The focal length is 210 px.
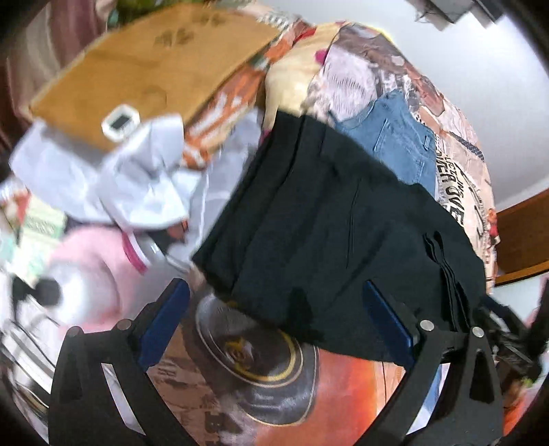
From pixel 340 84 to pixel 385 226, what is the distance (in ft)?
0.90

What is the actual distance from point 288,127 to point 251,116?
0.445 ft

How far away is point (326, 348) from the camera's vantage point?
0.15m

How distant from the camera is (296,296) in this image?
6.04 inches

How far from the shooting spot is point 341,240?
18.3 cm

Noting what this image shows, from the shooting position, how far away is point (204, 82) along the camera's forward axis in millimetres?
243

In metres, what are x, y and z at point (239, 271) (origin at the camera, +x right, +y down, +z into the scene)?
(-0.026, 0.035, 0.146)

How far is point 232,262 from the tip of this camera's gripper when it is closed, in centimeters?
3.6

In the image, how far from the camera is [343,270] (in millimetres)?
174

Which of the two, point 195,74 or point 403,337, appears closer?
point 403,337

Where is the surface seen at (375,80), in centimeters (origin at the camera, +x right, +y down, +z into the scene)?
(23.0, -32.9, 36.7)

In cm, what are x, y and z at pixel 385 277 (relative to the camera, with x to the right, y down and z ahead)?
(10.8, 5.4, 18.3)

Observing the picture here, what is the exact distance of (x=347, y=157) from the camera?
195 mm

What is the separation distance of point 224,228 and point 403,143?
37.0 cm

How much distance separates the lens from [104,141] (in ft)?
0.55

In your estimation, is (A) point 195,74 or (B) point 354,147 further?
(A) point 195,74

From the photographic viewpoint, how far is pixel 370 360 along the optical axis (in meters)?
0.15

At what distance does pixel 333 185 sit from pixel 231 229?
0.334 feet

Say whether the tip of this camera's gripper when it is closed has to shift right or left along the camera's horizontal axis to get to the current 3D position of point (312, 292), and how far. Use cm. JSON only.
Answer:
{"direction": "right", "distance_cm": 2.9}

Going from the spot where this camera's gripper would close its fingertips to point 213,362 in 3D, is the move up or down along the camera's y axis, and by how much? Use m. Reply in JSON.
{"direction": "down", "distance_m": 0.073}

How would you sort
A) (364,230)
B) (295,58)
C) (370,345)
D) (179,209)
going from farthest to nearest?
(295,58)
(179,209)
(364,230)
(370,345)

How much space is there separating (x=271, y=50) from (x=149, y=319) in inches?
25.40

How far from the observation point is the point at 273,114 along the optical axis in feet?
0.78

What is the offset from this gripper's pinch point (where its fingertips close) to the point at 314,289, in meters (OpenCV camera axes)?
(0.031, 0.018, 0.029)

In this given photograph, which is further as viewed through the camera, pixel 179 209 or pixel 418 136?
pixel 418 136

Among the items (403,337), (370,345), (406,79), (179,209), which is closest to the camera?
(403,337)

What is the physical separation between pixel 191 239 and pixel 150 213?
0.07 meters
